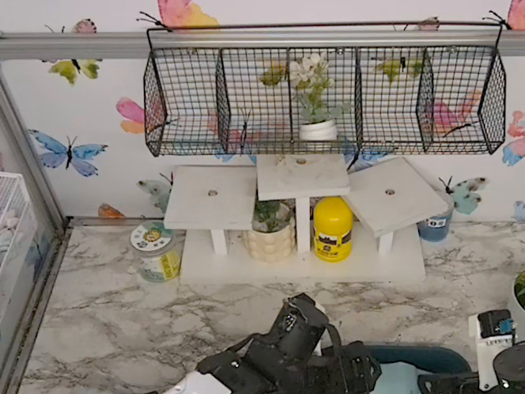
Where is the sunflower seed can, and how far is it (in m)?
(157, 248), 1.077 m
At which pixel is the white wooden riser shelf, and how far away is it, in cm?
(222, 254), 115.4 cm
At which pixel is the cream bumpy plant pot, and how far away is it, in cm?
(273, 230), 112.4 cm
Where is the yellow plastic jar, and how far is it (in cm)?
(333, 215), 107.7 cm
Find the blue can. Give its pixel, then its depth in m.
(432, 229), 1.179 m
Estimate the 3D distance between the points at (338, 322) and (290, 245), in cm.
17.9
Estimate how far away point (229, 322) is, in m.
1.078
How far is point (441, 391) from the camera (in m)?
0.709
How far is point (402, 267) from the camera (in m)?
1.155
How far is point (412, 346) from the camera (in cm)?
104.8
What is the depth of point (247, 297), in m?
1.111
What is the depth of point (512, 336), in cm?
67.8
